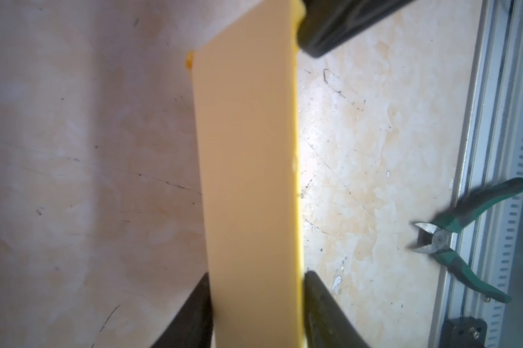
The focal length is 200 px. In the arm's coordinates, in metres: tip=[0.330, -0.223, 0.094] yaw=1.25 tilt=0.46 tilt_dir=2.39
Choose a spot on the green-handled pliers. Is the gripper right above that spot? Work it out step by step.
Green-handled pliers: pixel (452, 220)
Spot straight below the gripper: (238, 225)
Error right in the picture ≈ 0.252 m
Error up in the picture ≈ -0.011 m (measured parallel to the ground, though from here the point appears above the landing spot)
Picture right, in the arm's axes = (cos(yaw), sin(yaw)) = (cos(1.25), sin(1.25)) = (0.315, 0.949)
Picture up, in the arm's axes = (-sin(yaw), cos(yaw)) = (-0.949, 0.315)
Move = error right × picture right + error up × picture up = 0.252 × (0.315, 0.949) + (-0.011) × (-0.949, 0.315) = (0.090, 0.236) m
Target = tip + move = (0.330, -0.223) + (0.090, 0.236) = (0.420, 0.013) m
Length of the move = √(0.090² + 0.236²) = 0.253 m
Lined up (within 0.02 m)? 0.253 ≥ 0.02, so no
